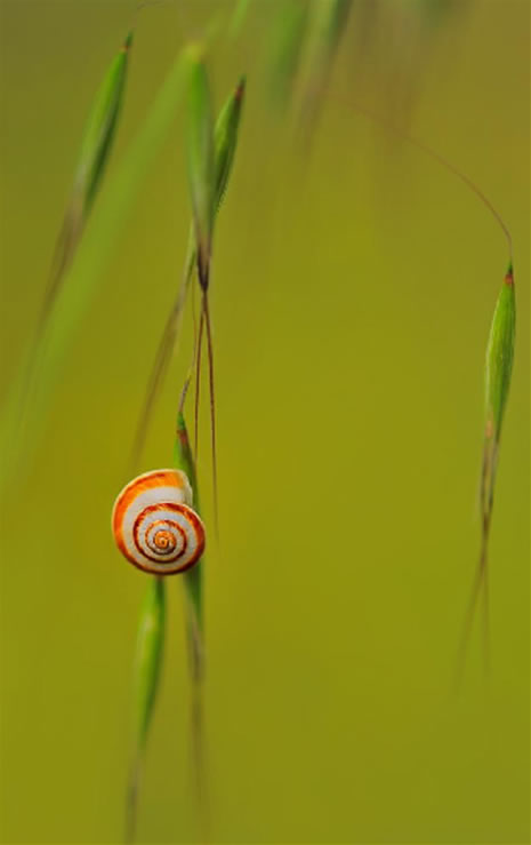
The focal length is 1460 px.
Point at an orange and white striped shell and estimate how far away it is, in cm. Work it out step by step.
Position in the image: (158, 523)
Edge pixels: (146, 472), (170, 574)
Size in pixels = √((170 − 146)² + (574 − 472)²) = 105 px
Actual size ≈ 1.3 cm
Depth = focal length × actual size / size in pixels = 1460 × 1.3 / 105 = 18.1 cm
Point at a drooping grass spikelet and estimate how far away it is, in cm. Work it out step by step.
Position in the image: (81, 197)
Edge pixels: (19, 416), (129, 32)
Size in pixels = √((129 − 19)² + (416 − 32)²) = 399 px
Actual size ≈ 4.2 cm
Depth = focal length × actual size / size in pixels = 1460 × 4.2 / 399 = 15.4 cm
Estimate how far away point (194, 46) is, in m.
0.15
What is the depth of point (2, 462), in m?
0.16
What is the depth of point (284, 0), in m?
0.17
